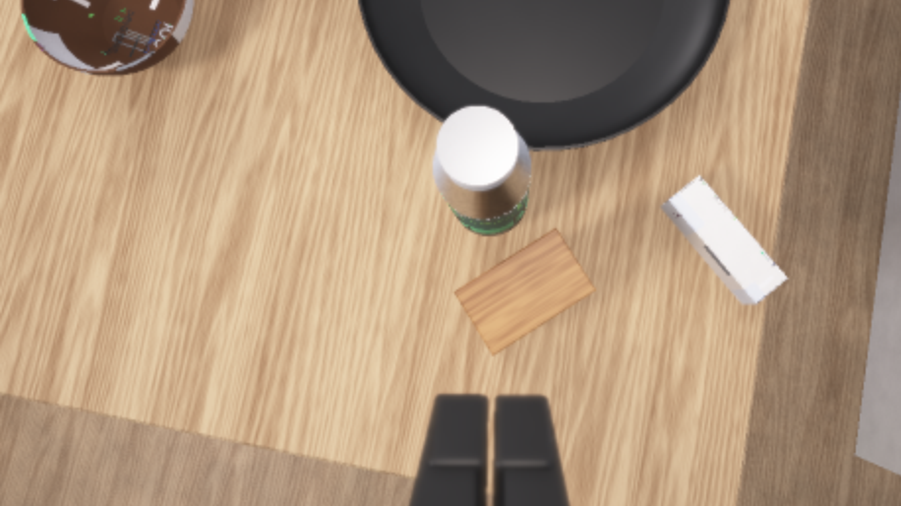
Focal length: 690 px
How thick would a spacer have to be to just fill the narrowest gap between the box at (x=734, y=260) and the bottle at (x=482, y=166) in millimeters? Roughly 72mm
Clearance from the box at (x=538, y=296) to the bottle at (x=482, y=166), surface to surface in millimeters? Roughly 17mm
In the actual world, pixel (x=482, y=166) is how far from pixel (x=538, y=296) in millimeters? Roughly 70mm
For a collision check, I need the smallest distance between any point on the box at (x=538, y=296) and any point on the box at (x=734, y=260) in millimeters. Roughly 63mm
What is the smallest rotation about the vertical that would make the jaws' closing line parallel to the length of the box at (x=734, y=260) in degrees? Roughly 50°
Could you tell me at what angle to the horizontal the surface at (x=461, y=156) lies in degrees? Roughly 0°
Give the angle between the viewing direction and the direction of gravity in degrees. Roughly 7°
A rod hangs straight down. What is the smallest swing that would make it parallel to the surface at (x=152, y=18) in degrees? Roughly 90°
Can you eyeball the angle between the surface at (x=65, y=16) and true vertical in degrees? Roughly 33°
